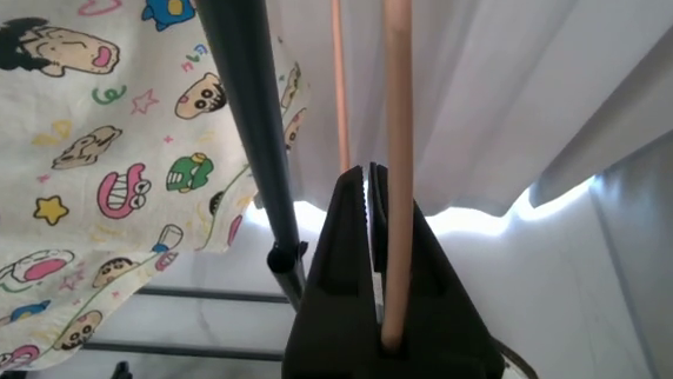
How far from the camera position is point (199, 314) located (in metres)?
1.00

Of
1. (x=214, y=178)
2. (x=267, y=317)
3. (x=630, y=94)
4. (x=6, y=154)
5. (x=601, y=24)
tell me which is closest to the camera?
(x=6, y=154)

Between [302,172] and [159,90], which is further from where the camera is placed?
[302,172]

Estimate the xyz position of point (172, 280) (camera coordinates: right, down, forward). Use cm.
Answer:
(-45.0, 25.0, 102.9)

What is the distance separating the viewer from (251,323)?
1.01 meters

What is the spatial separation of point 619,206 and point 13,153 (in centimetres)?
131.4

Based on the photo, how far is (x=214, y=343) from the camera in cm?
98.5

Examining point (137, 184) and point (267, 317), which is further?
point (267, 317)

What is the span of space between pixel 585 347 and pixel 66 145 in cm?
123.0

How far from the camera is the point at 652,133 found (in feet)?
2.93

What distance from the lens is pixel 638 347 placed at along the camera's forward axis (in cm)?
100.9

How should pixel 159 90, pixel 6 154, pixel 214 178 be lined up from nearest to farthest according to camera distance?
pixel 6 154 → pixel 159 90 → pixel 214 178

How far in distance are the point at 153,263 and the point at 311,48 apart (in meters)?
0.43

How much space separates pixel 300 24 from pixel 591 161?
0.86 m

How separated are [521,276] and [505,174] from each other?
0.30 metres

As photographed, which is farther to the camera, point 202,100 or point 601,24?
point 601,24

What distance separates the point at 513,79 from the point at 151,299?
1.02 m

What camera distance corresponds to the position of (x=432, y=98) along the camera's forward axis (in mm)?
771

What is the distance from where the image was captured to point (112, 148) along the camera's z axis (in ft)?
1.00

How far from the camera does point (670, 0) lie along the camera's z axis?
589 mm

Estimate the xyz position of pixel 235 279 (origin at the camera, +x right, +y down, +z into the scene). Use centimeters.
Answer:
(-27.8, 24.8, 104.2)

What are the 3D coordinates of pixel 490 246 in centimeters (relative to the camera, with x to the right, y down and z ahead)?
(44.3, 16.5, 109.4)

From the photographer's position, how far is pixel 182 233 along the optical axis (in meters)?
0.42
